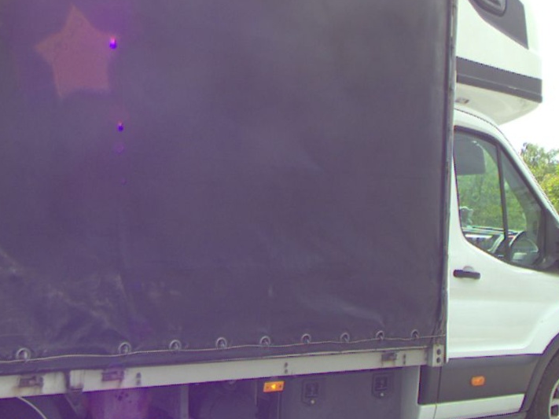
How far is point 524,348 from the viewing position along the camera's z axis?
200 inches

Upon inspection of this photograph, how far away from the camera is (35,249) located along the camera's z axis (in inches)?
107

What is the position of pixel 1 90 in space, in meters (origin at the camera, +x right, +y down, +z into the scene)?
(-0.98, -0.41, 2.63)

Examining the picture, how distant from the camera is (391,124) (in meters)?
4.07

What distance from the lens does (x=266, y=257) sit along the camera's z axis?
3.48 m

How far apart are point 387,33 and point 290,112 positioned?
0.75 meters

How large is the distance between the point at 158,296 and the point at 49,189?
1.96 feet

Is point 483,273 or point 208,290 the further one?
point 483,273

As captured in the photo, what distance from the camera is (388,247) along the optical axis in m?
4.25

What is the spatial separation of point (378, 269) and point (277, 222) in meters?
0.74

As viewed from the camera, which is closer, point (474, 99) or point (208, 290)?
point (208, 290)

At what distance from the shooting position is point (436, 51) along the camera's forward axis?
4.49 metres

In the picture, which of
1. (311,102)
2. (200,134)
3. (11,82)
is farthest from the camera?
(311,102)

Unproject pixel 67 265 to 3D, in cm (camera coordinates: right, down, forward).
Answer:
(-78, 20, 278)

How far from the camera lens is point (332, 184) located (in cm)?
366

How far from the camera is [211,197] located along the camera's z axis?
10.6 ft

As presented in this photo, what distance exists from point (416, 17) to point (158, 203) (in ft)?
6.39

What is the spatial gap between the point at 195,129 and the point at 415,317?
1.80 meters

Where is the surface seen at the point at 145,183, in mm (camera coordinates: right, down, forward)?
(-533, -100, 3039)

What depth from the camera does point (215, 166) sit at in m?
3.31

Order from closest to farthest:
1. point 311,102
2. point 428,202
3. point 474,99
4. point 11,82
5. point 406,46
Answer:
point 11,82 < point 311,102 < point 406,46 < point 474,99 < point 428,202

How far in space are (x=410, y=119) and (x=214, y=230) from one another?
63.9 inches

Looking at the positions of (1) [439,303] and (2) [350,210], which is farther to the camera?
(1) [439,303]
